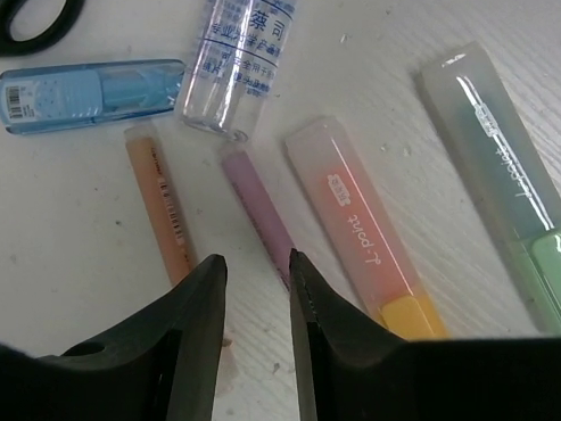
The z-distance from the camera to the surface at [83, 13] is 18 centimetres.
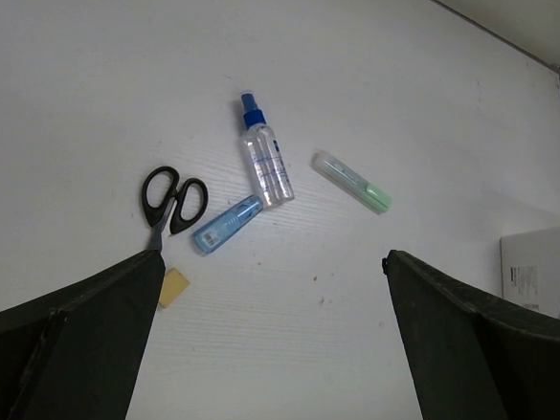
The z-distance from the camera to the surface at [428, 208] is 53 centimetres.
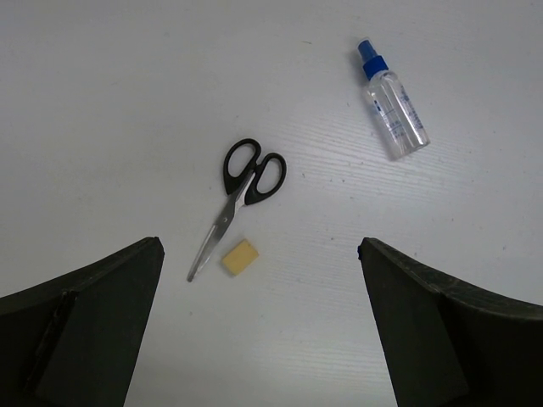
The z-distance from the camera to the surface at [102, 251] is 33 centimetres.
